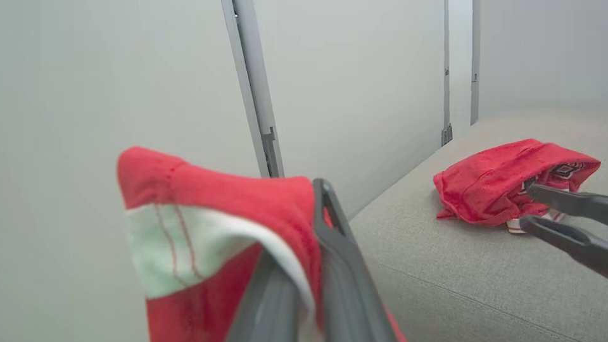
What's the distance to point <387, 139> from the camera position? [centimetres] 116.1 cm.
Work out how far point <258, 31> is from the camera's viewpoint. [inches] 27.1 in.
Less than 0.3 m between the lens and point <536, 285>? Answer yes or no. No.
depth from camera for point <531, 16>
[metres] 1.053 m.
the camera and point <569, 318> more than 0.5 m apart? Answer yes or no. No.
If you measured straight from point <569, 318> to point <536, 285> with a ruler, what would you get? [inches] 1.8 in.
